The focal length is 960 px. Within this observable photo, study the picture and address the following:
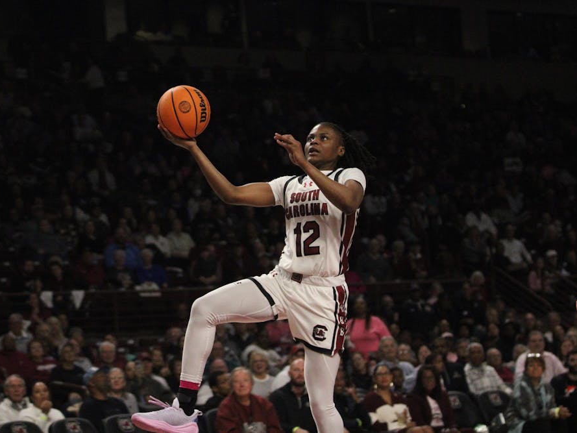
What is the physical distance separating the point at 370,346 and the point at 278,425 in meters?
3.56

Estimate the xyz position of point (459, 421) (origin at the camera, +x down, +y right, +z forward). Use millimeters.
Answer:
(2314, 1926, 10864)

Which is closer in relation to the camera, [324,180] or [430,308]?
[324,180]

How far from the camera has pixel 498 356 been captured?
12163 millimetres

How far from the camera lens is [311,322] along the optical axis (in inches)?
220

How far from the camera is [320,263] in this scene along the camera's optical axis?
18.5 ft

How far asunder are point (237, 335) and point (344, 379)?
7.22ft

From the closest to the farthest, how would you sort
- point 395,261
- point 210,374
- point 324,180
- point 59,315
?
point 324,180 < point 210,374 < point 59,315 < point 395,261

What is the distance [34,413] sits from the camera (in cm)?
895

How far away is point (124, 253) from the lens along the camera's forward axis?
13.2 metres

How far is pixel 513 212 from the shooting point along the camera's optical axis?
18342 mm

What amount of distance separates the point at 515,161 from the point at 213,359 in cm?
1077

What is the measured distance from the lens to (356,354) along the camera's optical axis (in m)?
11.1

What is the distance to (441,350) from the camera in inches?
478

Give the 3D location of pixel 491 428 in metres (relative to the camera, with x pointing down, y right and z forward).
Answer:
(2.23, 2.14, 10.14)

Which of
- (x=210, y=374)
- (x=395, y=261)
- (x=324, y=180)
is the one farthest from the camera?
(x=395, y=261)

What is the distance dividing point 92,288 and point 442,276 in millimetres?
5881

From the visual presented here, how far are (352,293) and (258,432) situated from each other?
18.6ft

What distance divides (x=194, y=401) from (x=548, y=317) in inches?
390

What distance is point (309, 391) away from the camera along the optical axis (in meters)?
5.62

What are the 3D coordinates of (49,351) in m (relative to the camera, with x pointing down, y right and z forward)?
(1.54, -2.74, 10.95)

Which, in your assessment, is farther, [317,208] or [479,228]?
[479,228]

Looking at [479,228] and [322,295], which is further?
[479,228]
